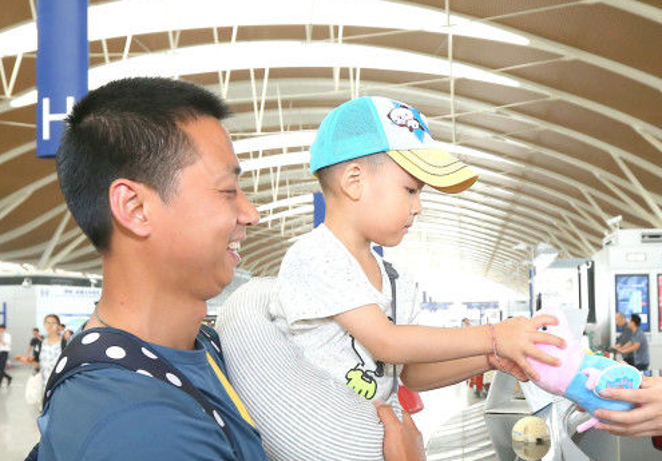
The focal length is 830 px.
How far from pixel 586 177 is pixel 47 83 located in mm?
31284

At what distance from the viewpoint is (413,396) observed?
2.05 m

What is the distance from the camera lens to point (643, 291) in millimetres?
16298

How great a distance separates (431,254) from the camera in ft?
258

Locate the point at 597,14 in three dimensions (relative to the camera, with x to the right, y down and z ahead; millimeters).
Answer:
(6253, -5086, 19267)

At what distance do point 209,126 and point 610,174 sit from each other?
34.7 metres

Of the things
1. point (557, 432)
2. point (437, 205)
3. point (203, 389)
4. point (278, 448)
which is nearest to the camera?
point (203, 389)

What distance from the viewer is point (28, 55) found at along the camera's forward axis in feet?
84.3

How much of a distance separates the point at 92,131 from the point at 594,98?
25447 mm

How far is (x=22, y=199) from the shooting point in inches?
1524

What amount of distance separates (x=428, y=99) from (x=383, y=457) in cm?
2827

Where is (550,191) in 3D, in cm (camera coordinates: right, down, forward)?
(1095, -196, 4063)

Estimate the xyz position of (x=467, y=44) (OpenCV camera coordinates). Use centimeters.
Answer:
(394, -527, 2390)

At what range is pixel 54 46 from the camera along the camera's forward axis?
8.93 m

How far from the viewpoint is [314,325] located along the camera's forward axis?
5.70ft

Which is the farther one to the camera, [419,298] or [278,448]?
[419,298]

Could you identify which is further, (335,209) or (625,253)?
(625,253)

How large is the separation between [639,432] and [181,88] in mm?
1034

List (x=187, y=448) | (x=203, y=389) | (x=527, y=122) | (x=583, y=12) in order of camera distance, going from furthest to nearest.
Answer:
(x=527, y=122), (x=583, y=12), (x=203, y=389), (x=187, y=448)

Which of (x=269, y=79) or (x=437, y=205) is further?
(x=437, y=205)

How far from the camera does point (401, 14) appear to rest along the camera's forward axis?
23.0 metres

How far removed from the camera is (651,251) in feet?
54.0

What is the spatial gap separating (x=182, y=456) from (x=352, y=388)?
640 millimetres
